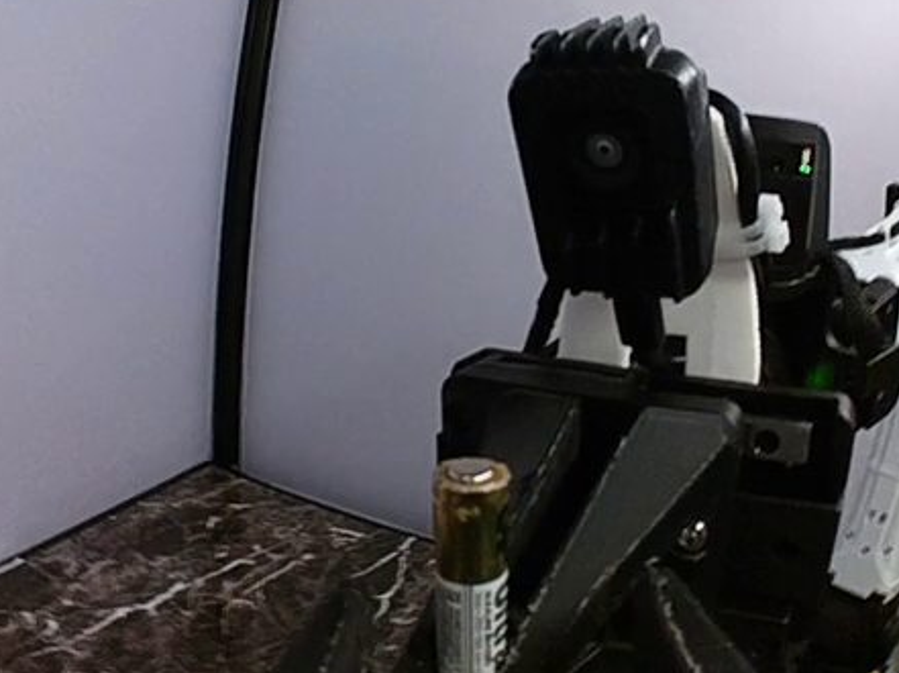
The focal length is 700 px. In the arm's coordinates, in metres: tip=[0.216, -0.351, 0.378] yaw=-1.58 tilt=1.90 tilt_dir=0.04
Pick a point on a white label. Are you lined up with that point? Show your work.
White label: pixel (469, 610)
Where the gripper would land if lowered straight down: (505, 613)
Offset right in the image ≈ -0.005 m
Offset up in the image ≈ -0.004 m
Image right, in the arm's axes = (cos(yaw), sin(yaw)) = (cos(-1.58), sin(-1.58)) = (-0.009, -1.000)
Image up, in the arm's axes = (-sin(yaw), cos(yaw)) = (1.000, -0.009)
Move = offset right × image right + offset up × image up = -0.005 × (-0.009, -1.000) + (-0.004) × (1.000, -0.009) = (-0.004, 0.005) m
Goal = tip + move = (0.216, -0.351) + (-0.004, 0.005) = (0.212, -0.346) m
Length of the move = √((-0.004)² + 0.005²) = 0.006 m
Lined up (within 0.02 m)? 0.006 < 0.02, so yes
